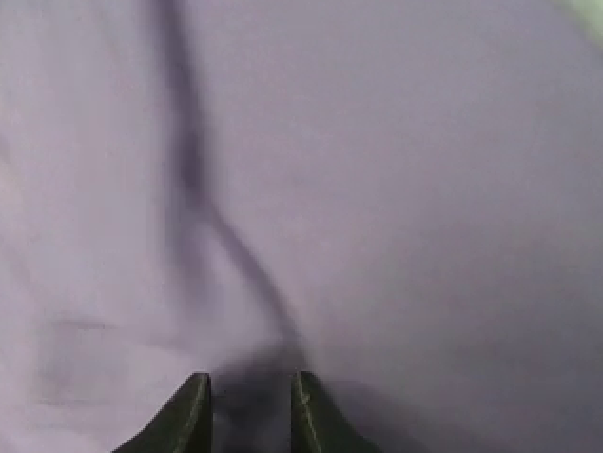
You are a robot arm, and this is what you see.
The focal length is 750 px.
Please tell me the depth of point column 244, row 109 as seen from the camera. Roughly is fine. 0.17 m.
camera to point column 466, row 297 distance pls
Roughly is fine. 0.13 m.
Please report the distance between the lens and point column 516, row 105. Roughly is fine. 0.12 m.
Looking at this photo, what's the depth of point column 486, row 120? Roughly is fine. 0.13 m.
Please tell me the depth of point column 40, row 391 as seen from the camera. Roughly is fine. 0.22 m.
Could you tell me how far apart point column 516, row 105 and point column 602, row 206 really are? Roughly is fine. 0.02 m.
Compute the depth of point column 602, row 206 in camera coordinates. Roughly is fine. 0.11 m.
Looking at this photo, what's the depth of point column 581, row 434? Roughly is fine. 0.11 m.
